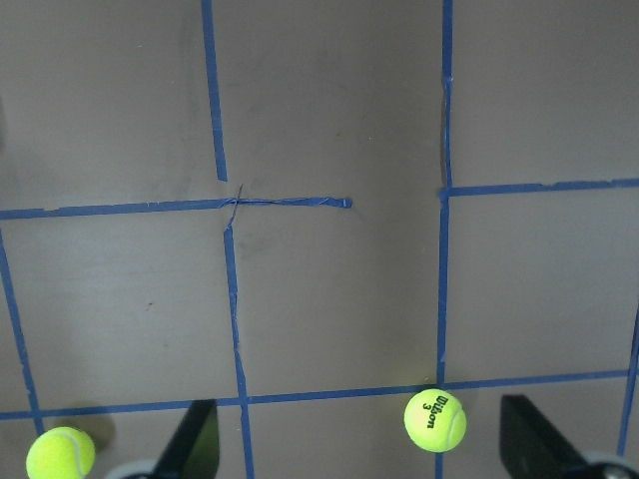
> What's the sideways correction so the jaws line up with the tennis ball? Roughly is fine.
11 centimeters to the right.
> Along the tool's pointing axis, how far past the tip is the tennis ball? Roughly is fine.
Around 33 centimeters.
